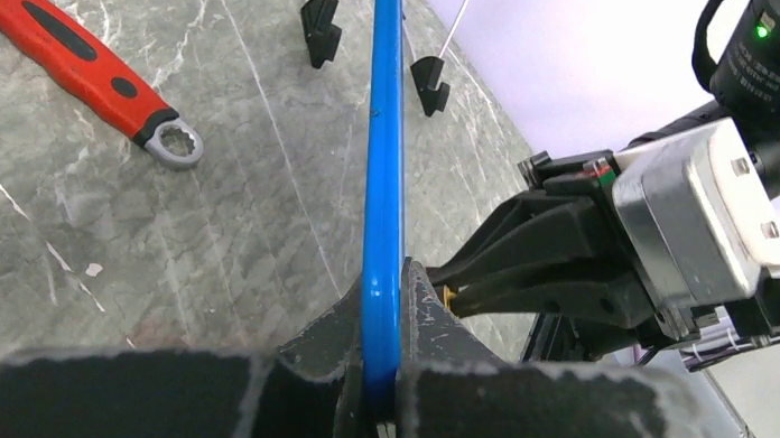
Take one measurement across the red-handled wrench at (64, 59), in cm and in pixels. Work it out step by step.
Physical size: about 3.4 cm
Endpoints: (50, 76), (89, 32)
Apparent size = sqrt((89 - 50)^2 + (76 - 32)^2) = 59 px
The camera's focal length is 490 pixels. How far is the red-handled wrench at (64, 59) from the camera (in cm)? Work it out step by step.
Distance from the camera = focal length * physical size / apparent size = 490 * 3.4 / 59 = 28.2 cm
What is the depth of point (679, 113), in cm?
66.3
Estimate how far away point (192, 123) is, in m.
0.312
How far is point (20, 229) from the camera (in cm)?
21.8
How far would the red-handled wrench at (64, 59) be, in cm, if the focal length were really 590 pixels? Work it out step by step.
Distance from the camera = focal length * physical size / apparent size = 590 * 3.4 / 59 = 34.0 cm
